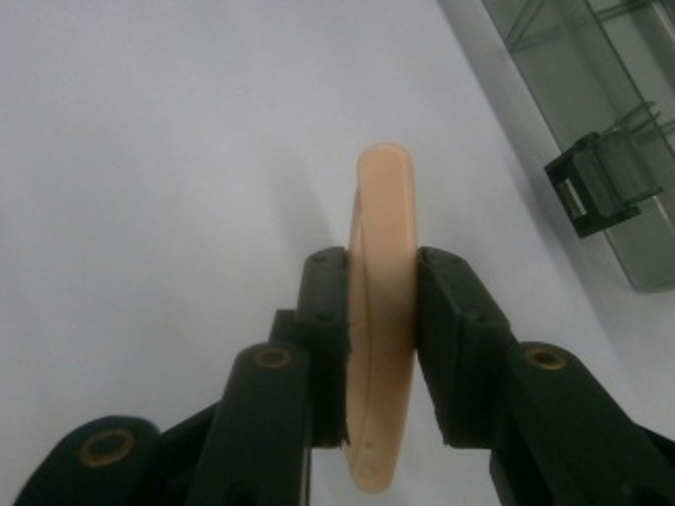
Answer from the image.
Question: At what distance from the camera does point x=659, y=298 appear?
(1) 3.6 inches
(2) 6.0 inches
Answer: (2) 6.0 inches

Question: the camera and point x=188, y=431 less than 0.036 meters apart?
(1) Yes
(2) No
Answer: (2) No

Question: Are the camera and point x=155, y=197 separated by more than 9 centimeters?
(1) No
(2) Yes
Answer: (2) Yes

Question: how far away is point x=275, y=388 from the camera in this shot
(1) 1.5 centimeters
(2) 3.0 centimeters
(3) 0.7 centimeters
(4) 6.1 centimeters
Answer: (4) 6.1 centimeters

